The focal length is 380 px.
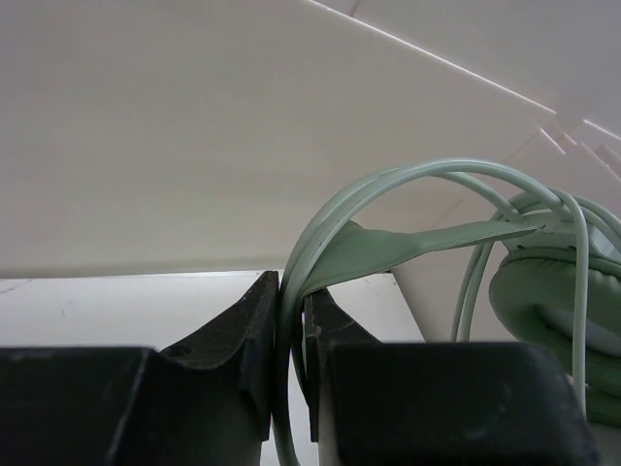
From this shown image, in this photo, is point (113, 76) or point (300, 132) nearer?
point (113, 76)

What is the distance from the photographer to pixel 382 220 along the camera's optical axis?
2.926 ft

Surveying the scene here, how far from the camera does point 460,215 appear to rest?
0.96m

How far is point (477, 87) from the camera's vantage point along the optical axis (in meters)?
0.62

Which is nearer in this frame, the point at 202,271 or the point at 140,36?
the point at 140,36

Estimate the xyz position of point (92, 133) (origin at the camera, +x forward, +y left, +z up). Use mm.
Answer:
(455, 266, 127)

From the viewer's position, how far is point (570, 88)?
71.8 cm

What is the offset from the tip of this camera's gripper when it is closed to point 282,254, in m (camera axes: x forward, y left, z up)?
(0.711, 0.062, -0.021)

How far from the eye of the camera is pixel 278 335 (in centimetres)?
12.3

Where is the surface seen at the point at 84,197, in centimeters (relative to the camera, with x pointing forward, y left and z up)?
(53.0, 32.1, 5.8)

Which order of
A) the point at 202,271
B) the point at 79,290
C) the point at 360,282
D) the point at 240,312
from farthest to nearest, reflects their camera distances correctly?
the point at 360,282 → the point at 202,271 → the point at 79,290 → the point at 240,312

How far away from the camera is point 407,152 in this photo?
70.3 centimetres

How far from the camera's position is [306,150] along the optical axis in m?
0.61

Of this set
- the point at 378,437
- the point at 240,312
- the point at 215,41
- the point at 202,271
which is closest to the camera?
the point at 378,437

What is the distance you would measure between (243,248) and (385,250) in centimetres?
67.6

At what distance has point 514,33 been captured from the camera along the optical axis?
0.56 m

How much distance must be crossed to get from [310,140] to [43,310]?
50.4 centimetres

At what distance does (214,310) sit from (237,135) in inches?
14.50

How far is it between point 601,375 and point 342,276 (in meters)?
0.16

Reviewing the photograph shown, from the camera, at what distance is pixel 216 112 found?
19.29 inches

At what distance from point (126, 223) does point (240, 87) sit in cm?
29.3

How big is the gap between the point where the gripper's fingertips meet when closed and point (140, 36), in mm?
368

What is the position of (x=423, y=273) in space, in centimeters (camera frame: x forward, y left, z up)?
(105.3, -30.7, -9.6)

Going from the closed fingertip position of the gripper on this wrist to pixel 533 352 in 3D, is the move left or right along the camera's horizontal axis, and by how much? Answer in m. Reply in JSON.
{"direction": "right", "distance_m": 0.026}

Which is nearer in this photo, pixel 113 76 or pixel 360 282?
pixel 113 76

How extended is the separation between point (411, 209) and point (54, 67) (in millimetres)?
723

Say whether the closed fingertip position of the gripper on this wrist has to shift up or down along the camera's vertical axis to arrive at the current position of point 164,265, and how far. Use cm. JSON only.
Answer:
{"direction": "down", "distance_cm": 3.6}
